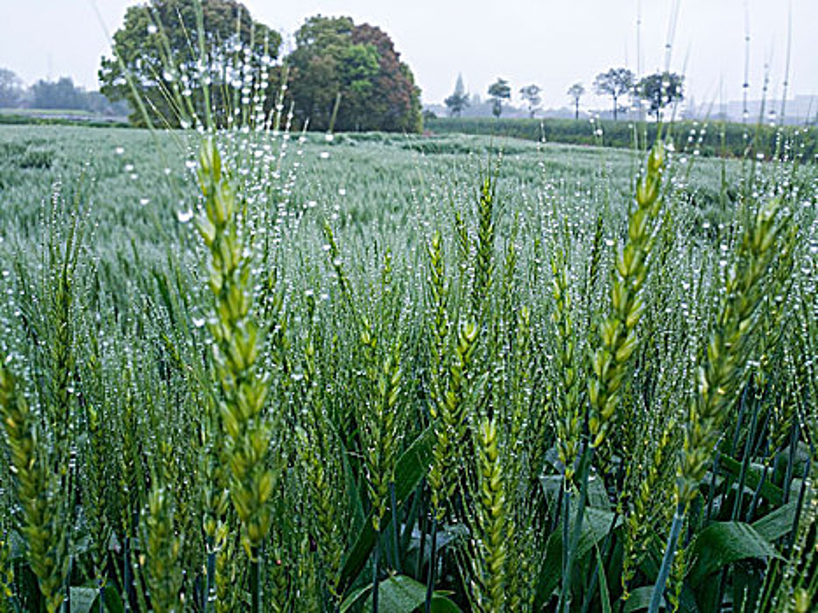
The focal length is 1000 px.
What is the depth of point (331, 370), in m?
0.364
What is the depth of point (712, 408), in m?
0.241
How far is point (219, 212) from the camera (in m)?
0.214
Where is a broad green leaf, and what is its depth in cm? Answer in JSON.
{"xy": [401, 491], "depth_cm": 36.3}
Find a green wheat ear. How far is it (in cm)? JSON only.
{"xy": [235, 352], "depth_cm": 21.6}
